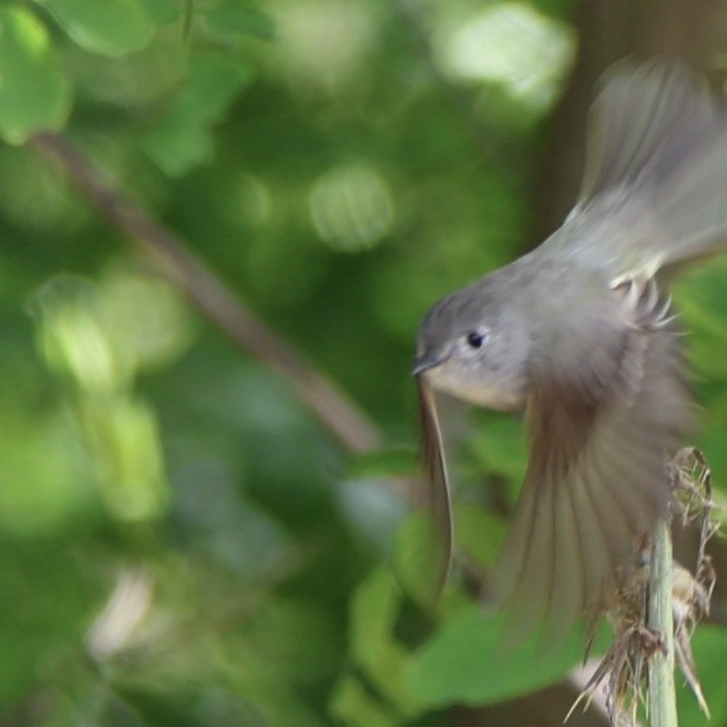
Q1. Depth to the brown branch, please. Tell me briefly.
A1. Measured from the camera, the brown branch is 29 inches away.

